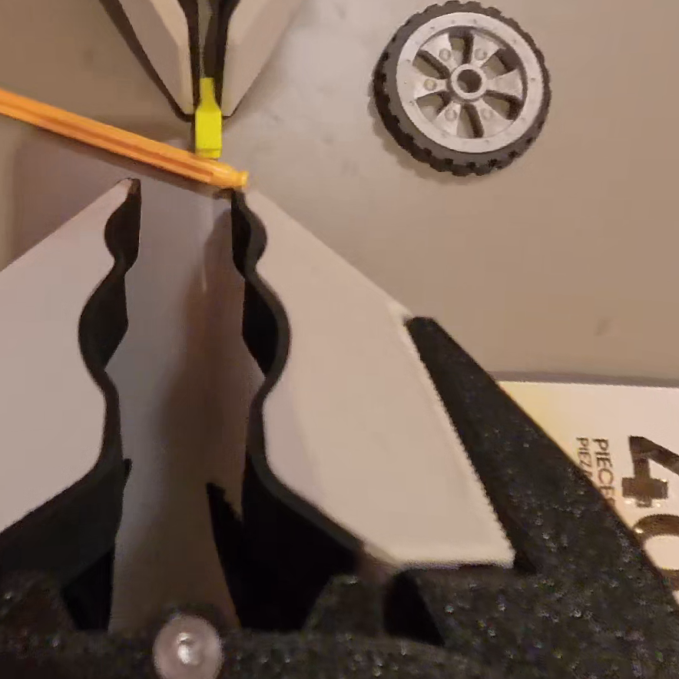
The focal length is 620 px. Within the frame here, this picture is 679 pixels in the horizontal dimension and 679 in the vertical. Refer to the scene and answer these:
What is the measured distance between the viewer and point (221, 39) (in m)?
0.128

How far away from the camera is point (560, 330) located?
0.179m

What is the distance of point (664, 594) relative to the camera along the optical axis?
0.241ft

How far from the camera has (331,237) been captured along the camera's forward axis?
0.162 metres

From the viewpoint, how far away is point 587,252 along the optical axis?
0.595ft
